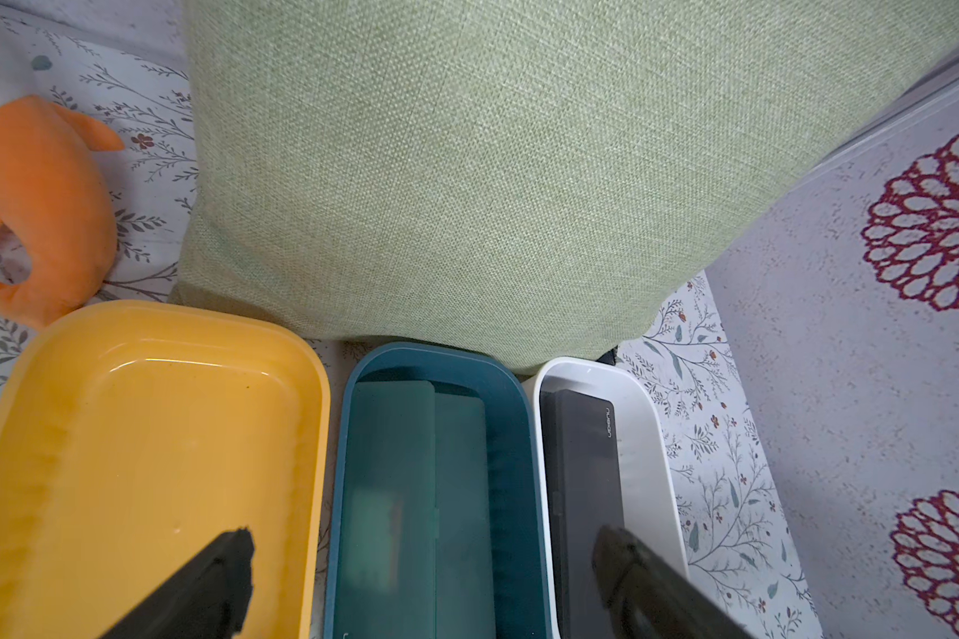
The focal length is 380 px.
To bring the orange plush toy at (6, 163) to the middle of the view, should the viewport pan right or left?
Left
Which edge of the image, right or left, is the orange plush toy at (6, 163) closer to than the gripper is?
Left
